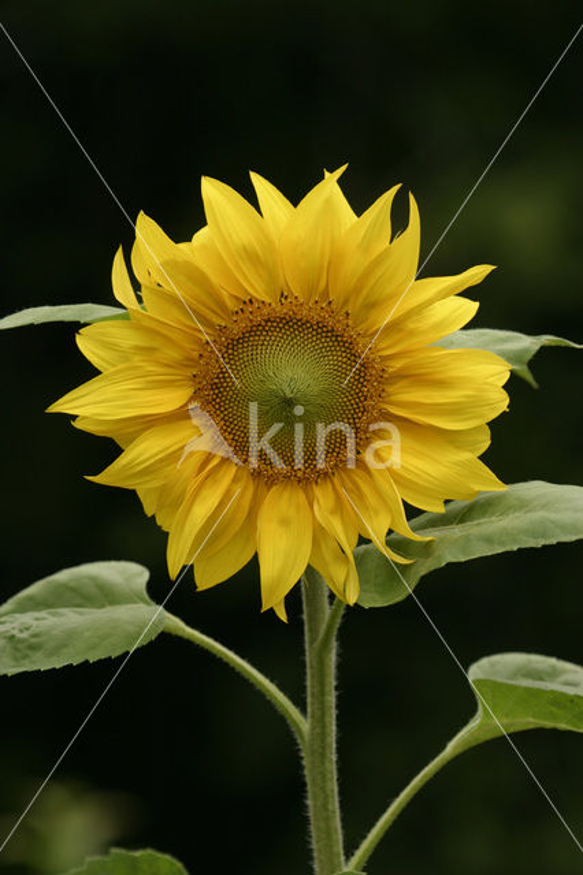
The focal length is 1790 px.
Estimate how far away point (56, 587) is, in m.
0.785
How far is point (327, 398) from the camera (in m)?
0.728
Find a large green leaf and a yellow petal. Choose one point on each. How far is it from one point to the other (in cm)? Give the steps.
Large green leaf: pixel (507, 346), depth ≈ 75.1 cm
Yellow petal: pixel (129, 391), depth ≈ 71.7 cm
Difference in the image plane ≈ 15.7 cm
Depth difference = 75.1 − 71.7 = 3.4 cm
Total distance = √(difference in the image plane² + depth difference²) = √(15.7² + 3.4²) = 16.1 cm
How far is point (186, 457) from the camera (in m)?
0.724
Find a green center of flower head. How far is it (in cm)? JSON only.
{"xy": [289, 388], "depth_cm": 72.1}
